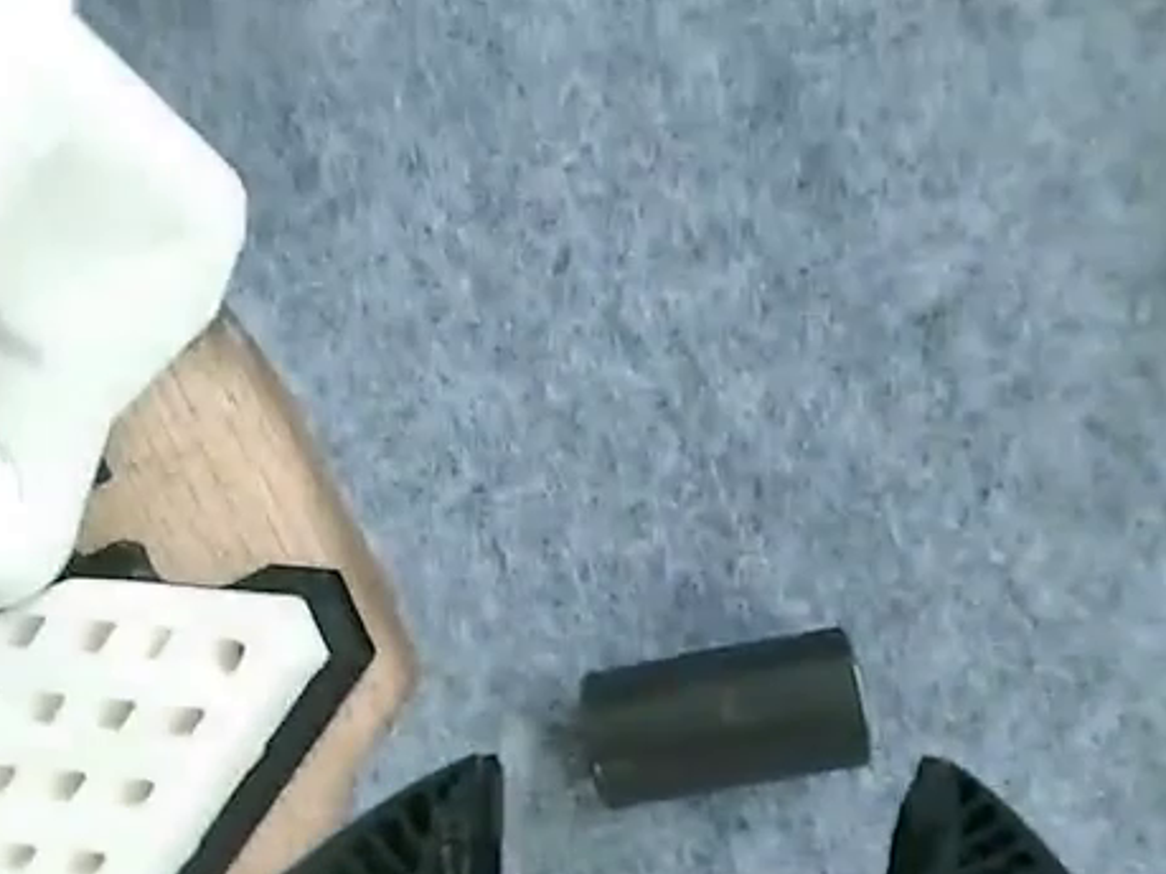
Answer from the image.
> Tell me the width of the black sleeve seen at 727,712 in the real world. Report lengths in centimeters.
1.7 cm
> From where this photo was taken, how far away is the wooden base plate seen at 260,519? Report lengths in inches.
6.3 in
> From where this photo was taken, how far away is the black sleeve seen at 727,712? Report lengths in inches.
5.4 in
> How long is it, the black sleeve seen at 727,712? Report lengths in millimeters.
34 mm
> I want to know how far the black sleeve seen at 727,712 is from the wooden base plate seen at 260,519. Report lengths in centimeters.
7.1 cm
